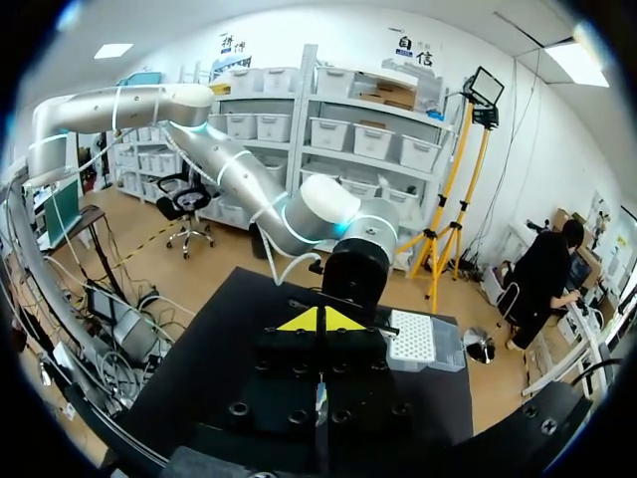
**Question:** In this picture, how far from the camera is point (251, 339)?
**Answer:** Depth: 0.401 m.

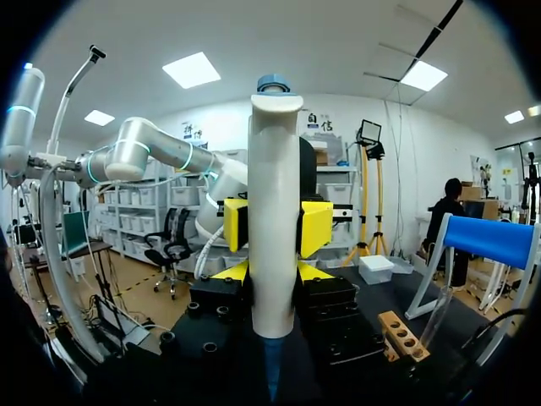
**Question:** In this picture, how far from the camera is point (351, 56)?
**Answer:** Depth: 1.413 m.

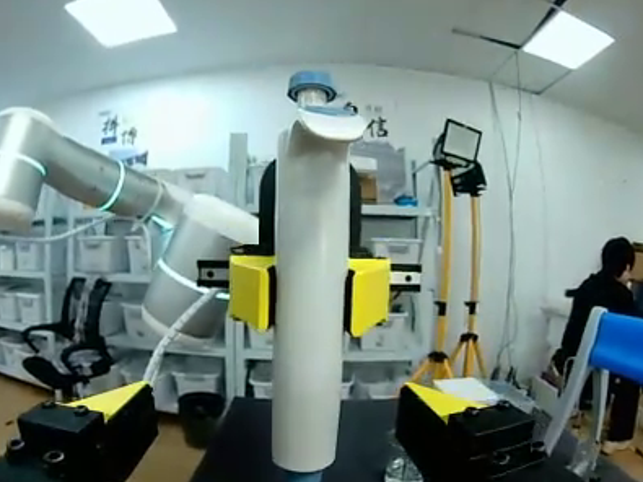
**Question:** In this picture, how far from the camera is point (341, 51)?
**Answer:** Depth: 2.361 m.

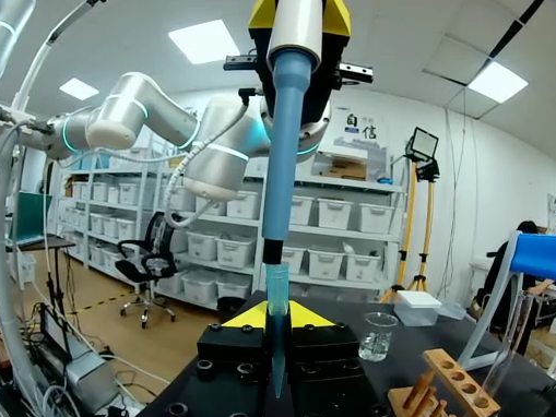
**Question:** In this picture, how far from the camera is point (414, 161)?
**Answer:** Depth: 1.641 m.

